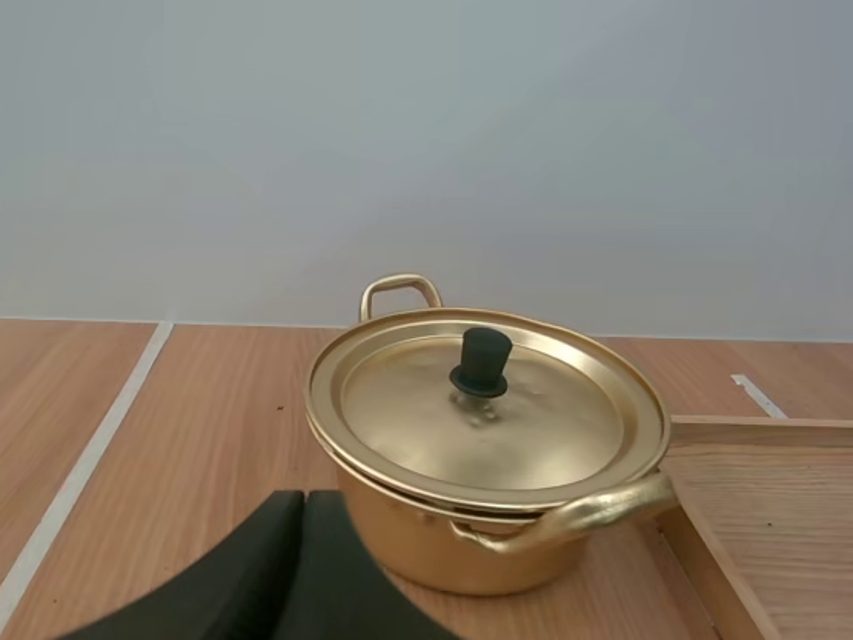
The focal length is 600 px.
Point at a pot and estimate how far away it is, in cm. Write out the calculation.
Pixel: (489, 437)
Edges: (305, 387), (653, 515)
Size in pixels = √((653 - 305)² + (515 - 387)²) = 371 px
Actual size ≈ 16.0 cm
Depth = focal length · actual size / size in pixels = 600 · 16.0 / 371 = 25.9 cm
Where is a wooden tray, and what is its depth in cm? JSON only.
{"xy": [758, 537], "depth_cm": 30.2}
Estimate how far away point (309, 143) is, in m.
0.426
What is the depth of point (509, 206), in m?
0.452
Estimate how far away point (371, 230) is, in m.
0.460
